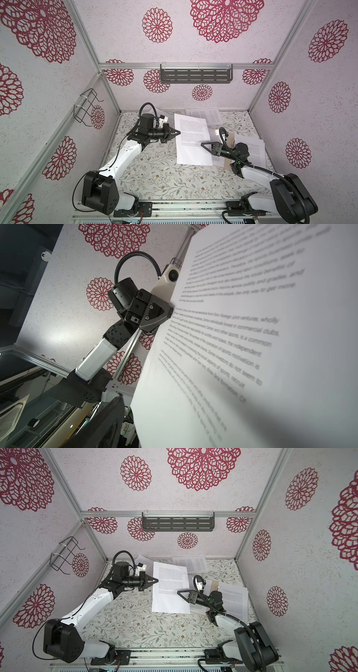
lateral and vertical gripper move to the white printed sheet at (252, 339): Right 4.7 centimetres, then up 4.9 centimetres
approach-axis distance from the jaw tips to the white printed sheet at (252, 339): 0.6 centimetres
